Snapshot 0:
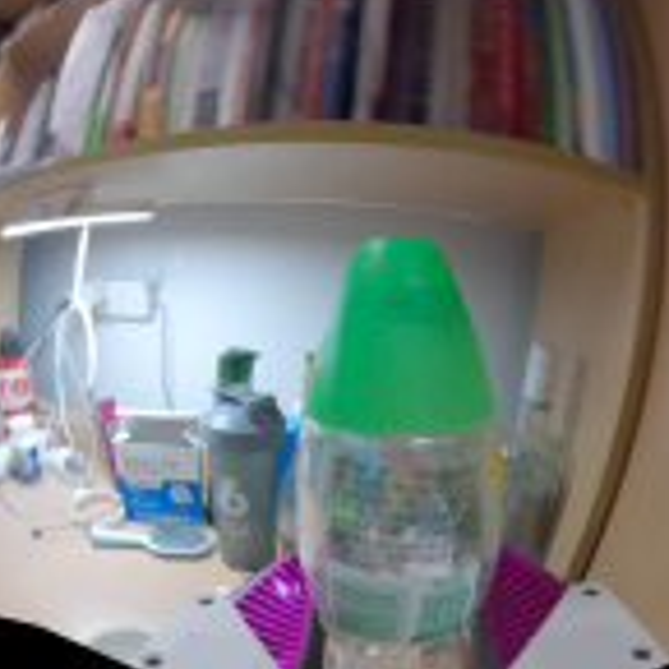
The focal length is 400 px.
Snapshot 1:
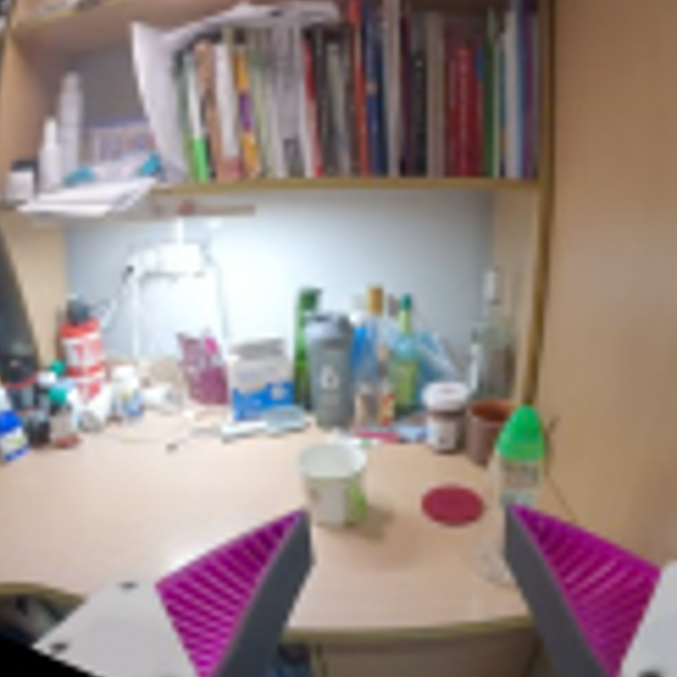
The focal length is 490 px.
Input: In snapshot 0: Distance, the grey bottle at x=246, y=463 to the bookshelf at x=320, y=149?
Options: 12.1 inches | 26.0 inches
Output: 12.1 inches
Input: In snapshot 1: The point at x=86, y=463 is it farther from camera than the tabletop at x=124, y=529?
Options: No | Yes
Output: Yes
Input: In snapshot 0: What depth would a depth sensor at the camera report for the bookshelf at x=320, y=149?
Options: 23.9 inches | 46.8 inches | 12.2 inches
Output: 12.2 inches
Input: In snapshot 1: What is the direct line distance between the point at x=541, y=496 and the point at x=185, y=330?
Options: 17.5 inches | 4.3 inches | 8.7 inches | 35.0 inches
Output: 35.0 inches
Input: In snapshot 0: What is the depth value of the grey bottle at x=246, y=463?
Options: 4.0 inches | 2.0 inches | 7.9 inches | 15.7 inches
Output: 15.7 inches
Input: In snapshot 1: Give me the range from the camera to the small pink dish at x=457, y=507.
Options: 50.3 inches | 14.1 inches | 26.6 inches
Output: 26.6 inches
